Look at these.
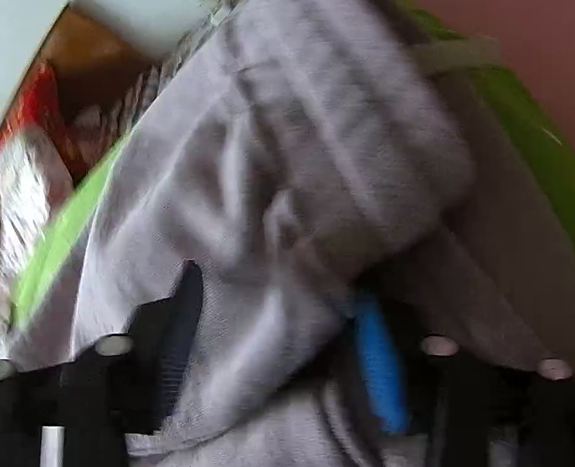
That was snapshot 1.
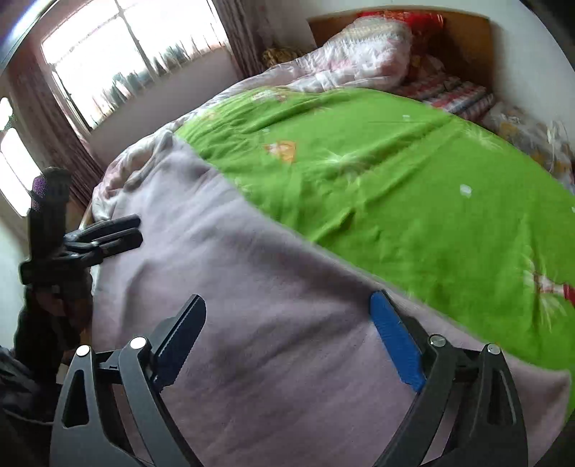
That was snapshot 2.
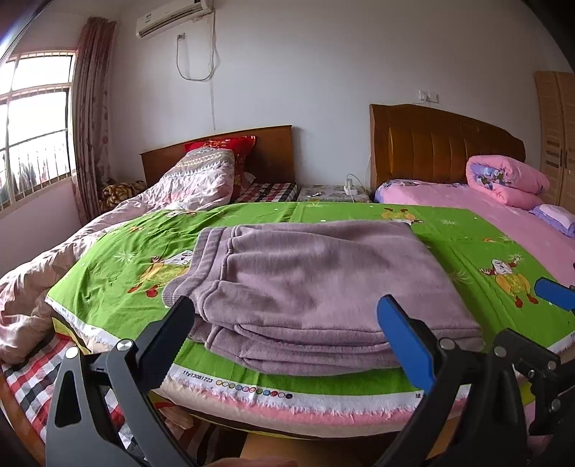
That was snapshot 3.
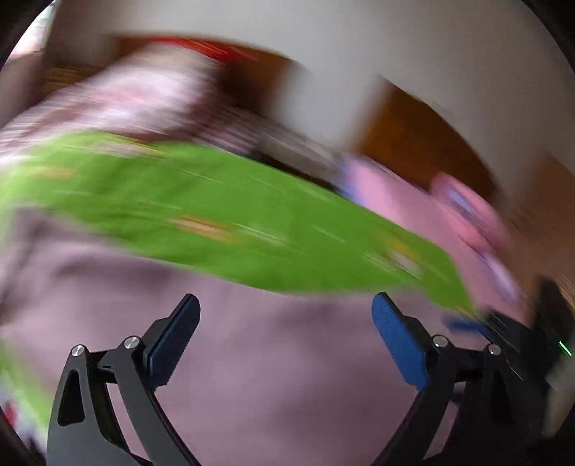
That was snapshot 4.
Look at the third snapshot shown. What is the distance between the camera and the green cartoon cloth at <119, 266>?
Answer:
The camera's distance to the green cartoon cloth at <119, 266> comes out to 1.2 feet.
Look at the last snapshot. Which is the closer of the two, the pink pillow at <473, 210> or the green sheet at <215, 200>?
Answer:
Out of the pink pillow at <473, 210> and the green sheet at <215, 200>, closest to the camera is the green sheet.
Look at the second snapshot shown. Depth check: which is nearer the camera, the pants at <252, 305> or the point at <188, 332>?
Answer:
Comparing the pants at <252, 305> with the point at <188, 332>, the nearer to the camera is the point at <188, 332>.
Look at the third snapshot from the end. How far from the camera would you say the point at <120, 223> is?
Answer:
The point at <120, 223> appears at a camera distance of 0.7 feet.
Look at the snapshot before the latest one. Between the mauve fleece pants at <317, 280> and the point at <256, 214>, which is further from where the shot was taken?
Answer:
Between the point at <256, 214> and the mauve fleece pants at <317, 280>, the object deeper in the scene is the point at <256, 214>.
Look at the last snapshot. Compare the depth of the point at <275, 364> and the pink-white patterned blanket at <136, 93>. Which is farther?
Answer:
Comparing how far the point at <275, 364> and the pink-white patterned blanket at <136, 93> are from the camera, the farther is the pink-white patterned blanket at <136, 93>.
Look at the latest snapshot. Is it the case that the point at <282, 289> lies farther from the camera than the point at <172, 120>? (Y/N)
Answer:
N.
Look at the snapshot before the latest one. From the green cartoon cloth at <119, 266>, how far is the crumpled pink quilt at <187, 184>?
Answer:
Going straight from the green cartoon cloth at <119, 266> to the crumpled pink quilt at <187, 184> covers 3.5 feet.
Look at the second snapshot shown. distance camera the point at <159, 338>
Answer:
From where the picture was taken, the point at <159, 338> is about 0.2 feet away.
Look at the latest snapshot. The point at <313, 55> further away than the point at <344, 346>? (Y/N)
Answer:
Y.
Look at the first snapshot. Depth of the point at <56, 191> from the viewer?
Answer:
Looking through the camera, the point at <56, 191> is about 3.9 feet away.
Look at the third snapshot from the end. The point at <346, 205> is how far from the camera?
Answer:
The camera's distance to the point at <346, 205> comes out to 0.5 feet.
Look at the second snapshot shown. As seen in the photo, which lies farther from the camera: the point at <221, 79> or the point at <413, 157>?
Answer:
Comparing the point at <221, 79> with the point at <413, 157>, the object at greater depth is the point at <221, 79>.
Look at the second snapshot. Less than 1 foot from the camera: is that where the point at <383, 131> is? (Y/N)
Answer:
Y.
